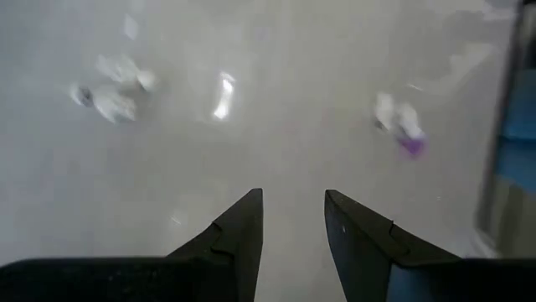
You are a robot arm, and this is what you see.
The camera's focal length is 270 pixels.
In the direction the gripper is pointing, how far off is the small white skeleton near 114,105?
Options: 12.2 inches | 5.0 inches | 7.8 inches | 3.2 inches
3.2 inches
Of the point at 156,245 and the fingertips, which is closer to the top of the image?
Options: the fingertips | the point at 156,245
the fingertips
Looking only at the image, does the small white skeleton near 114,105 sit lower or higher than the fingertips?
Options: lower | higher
higher
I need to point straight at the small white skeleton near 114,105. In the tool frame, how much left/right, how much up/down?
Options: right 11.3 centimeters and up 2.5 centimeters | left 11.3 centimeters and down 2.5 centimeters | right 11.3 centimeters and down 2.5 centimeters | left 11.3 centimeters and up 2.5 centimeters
left 11.3 centimeters and up 2.5 centimeters
